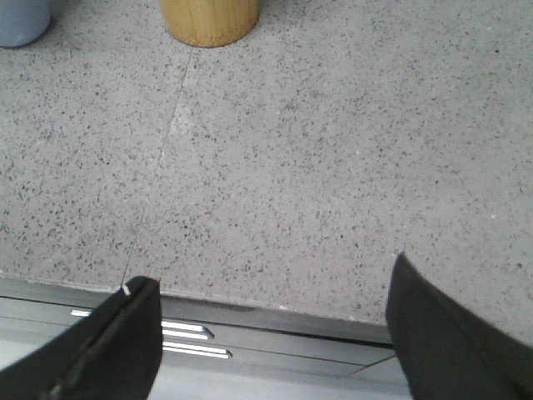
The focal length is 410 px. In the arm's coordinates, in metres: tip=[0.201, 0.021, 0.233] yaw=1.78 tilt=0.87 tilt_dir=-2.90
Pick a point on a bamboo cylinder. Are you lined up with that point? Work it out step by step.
Bamboo cylinder: pixel (201, 22)
Spot straight below the gripper: (283, 361)
Offset right in the picture ≈ -0.054 m
Offset up in the picture ≈ 0.232 m
Picture right, in the arm's axes = (cos(yaw), sin(yaw)) = (cos(1.78), sin(1.78)) = (-0.208, 0.978)
Picture up, in the arm's axes = (-sin(yaw), cos(yaw)) = (-0.978, -0.208)
Move = offset right * picture right + offset up * picture up = -0.054 * (-0.208, 0.978) + 0.232 * (-0.978, -0.208) = (-0.216, -0.101) m
New position = tip + move = (0.201, 0.021) + (-0.216, -0.101) = (-0.015, -0.080) m
Length of the move = sqrt((-0.216)^2 + (-0.101)^2) = 0.238 m
Lined up (within 0.02 m)? 0.238 >= 0.02, so no
